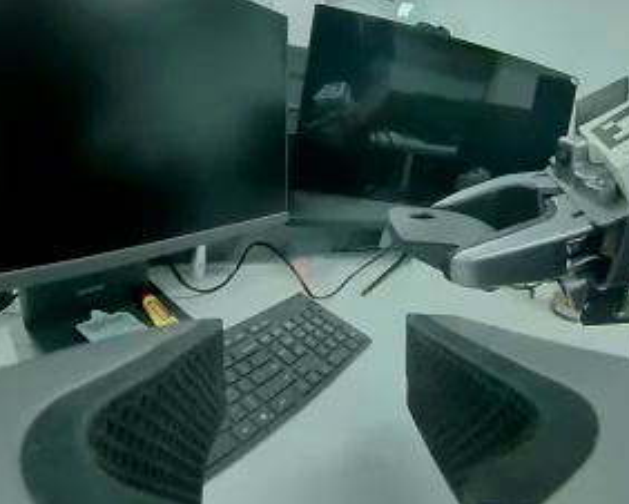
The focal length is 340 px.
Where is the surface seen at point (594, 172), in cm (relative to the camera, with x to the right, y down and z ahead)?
(19.2, -4.3, 18.6)

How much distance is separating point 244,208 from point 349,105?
0.234 meters

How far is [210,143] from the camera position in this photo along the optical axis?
38.1 centimetres

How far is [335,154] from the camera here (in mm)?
530

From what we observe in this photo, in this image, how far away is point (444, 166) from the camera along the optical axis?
585 millimetres

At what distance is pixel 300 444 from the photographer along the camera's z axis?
32.5 cm

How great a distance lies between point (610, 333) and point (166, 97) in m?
0.797

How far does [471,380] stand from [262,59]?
0.451 metres

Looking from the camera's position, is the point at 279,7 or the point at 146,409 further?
the point at 279,7

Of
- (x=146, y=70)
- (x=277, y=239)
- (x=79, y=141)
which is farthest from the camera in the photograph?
(x=277, y=239)

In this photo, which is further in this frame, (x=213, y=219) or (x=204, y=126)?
(x=213, y=219)

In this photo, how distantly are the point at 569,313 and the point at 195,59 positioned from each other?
2.418 feet

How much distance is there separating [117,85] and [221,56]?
0.142 m

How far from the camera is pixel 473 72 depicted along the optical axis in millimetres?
510

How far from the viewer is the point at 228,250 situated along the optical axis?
0.603 meters

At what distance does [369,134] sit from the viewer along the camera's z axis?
1.724 feet

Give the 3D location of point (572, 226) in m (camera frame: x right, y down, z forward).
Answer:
(0.160, -0.007, 0.182)

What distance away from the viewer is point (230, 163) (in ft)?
1.358

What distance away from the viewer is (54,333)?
0.363 meters

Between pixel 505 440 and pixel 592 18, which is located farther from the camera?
pixel 592 18

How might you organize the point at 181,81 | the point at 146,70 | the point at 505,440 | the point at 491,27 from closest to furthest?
the point at 505,440, the point at 146,70, the point at 181,81, the point at 491,27

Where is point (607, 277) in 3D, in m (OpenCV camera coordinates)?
(0.193, 0.029, 0.187)

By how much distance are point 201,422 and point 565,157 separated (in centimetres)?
27.5
